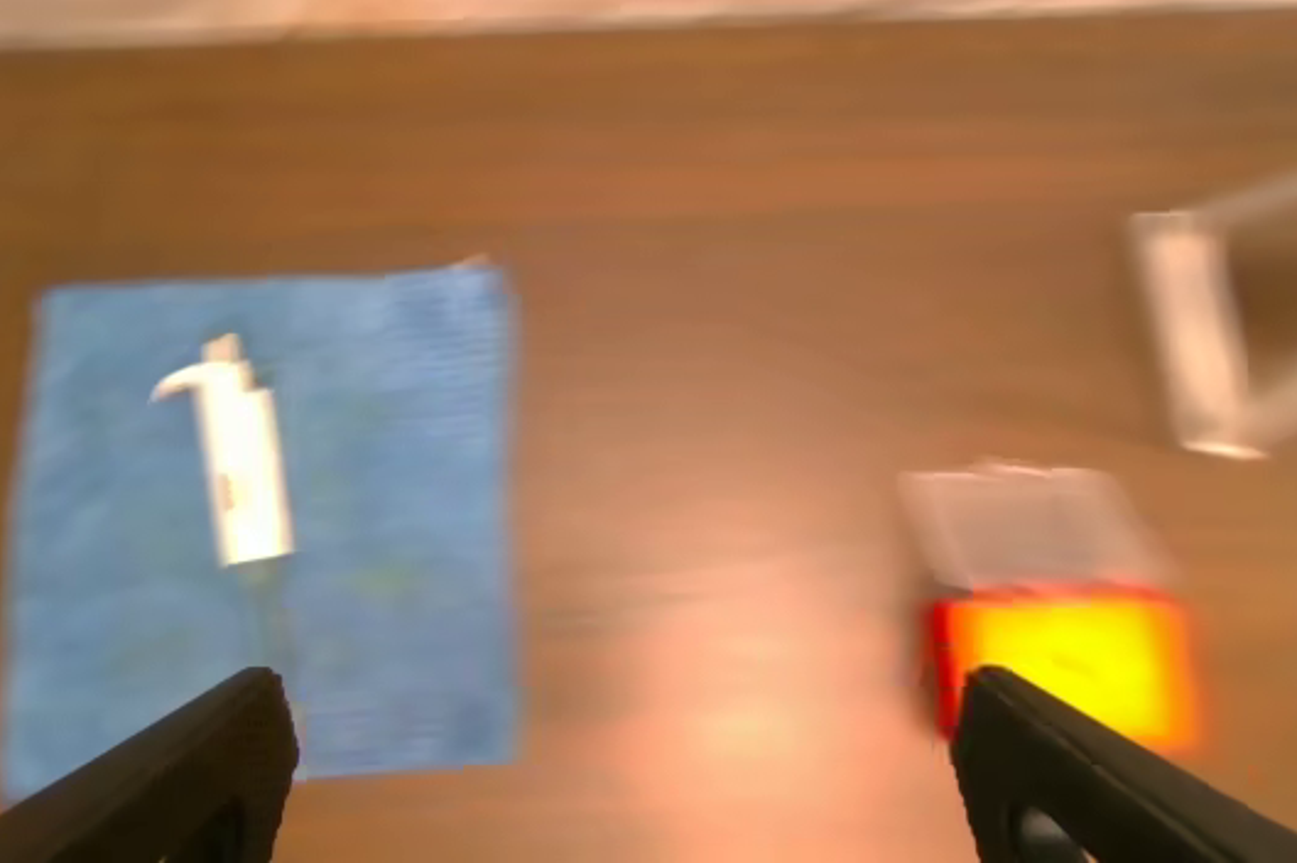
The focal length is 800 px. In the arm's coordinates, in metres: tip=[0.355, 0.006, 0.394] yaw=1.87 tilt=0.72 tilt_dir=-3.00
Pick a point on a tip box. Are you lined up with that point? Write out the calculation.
Tip box: at (1055, 663)
Where the gripper would land if lowered straight down: (553, 638)
Gap right in the image ≈ 0.280 m
Gap up in the image ≈ -0.006 m
Image right, in the arm's axes = (cos(yaw), sin(yaw)) = (cos(1.87), sin(1.87)) = (-0.295, 0.956)
Image up, in the arm's axes = (-sin(yaw), cos(yaw)) = (-0.956, -0.295)
Move = gap right × image right + gap up × image up = 0.280 × (-0.295, 0.956) + (-0.006) × (-0.956, -0.295) = (-0.077, 0.269) m
Target = tip + move = (0.355, 0.006) + (-0.077, 0.269) = (0.278, 0.275) m
Length of the move = √((-0.077)² + 0.269²) = 0.280 m
Lined up (within 0.02 m)? 0.280 ≥ 0.02, so no
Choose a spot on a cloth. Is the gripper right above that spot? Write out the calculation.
Cloth: at (400, 570)
Where the gripper would land if lowered straight down: (553, 638)
Gap right in the image ≈ -0.096 m
Gap up in the image ≈ 0.039 m
Image right, in the arm's axes = (cos(yaw), sin(yaw)) = (cos(1.87), sin(1.87)) = (-0.295, 0.956)
Image up, in the arm's axes = (-sin(yaw), cos(yaw)) = (-0.956, -0.295)
Move = gap right × image right + gap up × image up = -0.096 × (-0.295, 0.956) + 0.039 × (-0.956, -0.295) = (-0.009, -0.103) m
Target = tip + move = (0.355, 0.006) + (-0.009, -0.103) = (0.346, -0.097) m
Length of the move = √((-0.009)² + (-0.103)²) = 0.103 m
Lined up (within 0.02 m)? 0.103 ≥ 0.02, so no
